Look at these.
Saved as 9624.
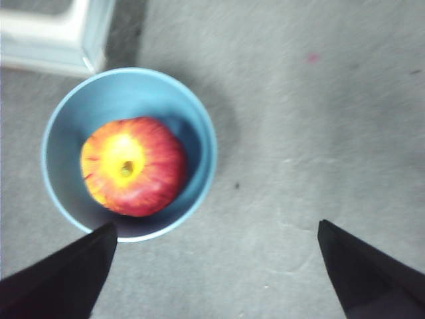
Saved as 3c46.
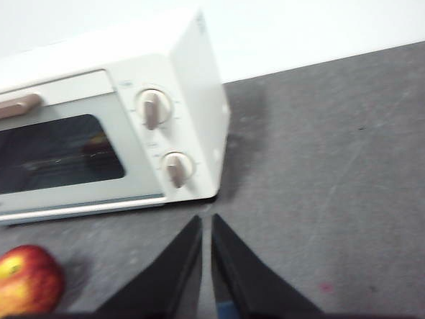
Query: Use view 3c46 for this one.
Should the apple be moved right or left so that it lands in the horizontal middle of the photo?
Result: right
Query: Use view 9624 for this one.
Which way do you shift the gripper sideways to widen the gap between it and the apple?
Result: right
